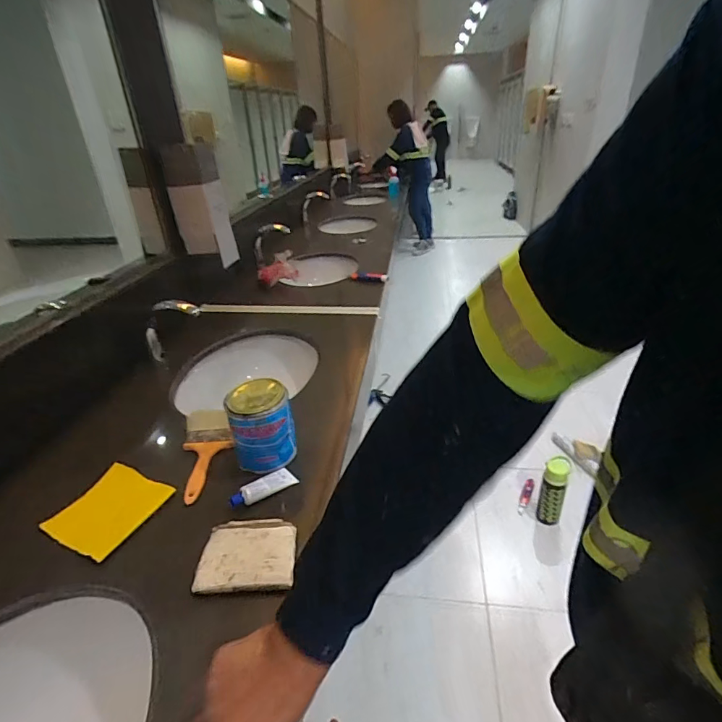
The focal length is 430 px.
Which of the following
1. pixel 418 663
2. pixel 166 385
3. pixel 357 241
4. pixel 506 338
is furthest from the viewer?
pixel 357 241

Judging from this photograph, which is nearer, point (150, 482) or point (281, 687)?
point (281, 687)

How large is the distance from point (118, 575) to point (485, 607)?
1.138m

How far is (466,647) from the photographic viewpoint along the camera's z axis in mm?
1275

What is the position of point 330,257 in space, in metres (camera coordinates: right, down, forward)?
(-0.143, -0.482, 1.990)

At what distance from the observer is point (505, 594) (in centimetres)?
147.7

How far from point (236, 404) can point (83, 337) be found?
1.690ft

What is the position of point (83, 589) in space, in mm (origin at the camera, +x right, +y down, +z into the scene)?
(-374, 309, 578)

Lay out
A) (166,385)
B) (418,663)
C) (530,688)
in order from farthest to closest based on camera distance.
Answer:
(418,663) > (166,385) > (530,688)

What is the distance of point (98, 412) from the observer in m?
0.988

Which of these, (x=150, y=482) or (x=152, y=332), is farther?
(x=152, y=332)

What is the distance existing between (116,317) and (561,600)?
158.7 centimetres

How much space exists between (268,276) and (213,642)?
4.039 feet

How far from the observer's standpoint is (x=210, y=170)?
1316 millimetres

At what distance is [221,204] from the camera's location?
1293mm

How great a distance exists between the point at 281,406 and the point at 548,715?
822 millimetres

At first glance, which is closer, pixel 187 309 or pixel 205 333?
pixel 187 309

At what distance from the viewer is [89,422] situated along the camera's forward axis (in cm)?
96.8

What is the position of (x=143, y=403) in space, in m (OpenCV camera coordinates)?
(-0.545, 0.106, 1.073)

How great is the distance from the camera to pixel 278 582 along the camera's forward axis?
0.559 metres

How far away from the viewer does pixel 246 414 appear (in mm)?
691

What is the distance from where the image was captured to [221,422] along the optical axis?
2.780ft

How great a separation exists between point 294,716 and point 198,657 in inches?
8.37
